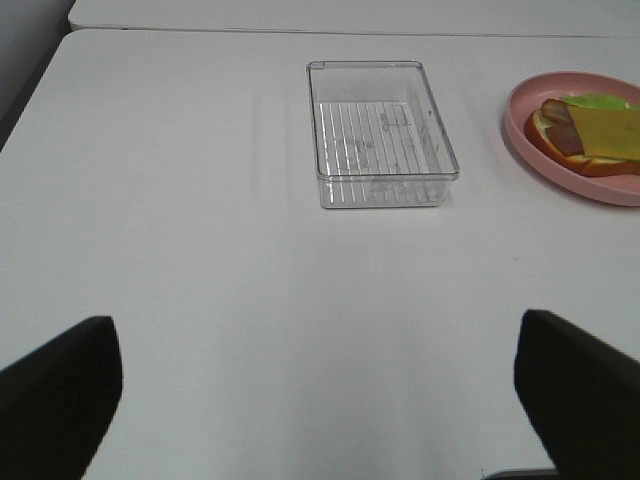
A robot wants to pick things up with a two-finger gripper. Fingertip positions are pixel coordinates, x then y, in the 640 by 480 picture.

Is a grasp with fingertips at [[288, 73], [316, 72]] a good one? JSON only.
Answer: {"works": false, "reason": "misses"}

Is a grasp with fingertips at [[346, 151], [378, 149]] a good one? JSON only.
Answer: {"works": false, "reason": "misses"}

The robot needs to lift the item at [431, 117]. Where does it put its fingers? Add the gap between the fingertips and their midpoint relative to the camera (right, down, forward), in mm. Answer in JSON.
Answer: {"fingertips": [[407, 140], [454, 137]], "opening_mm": 52, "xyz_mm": [122, -85, 529]}

